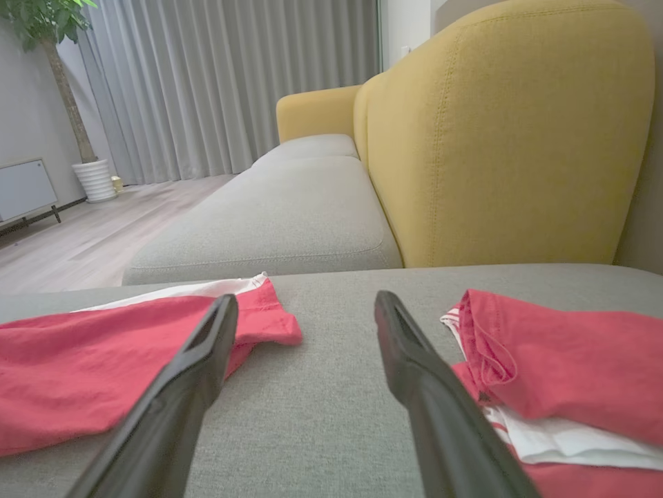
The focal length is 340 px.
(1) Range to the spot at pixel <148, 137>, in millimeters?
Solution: 3650mm
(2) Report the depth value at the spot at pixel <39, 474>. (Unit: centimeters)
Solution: 18.5cm
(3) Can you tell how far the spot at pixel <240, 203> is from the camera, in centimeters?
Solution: 84.3cm
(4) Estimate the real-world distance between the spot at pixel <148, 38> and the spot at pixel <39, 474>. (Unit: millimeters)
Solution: 4172mm
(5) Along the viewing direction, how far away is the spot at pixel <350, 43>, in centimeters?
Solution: 336.8cm
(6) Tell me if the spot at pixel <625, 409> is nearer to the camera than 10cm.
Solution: nope
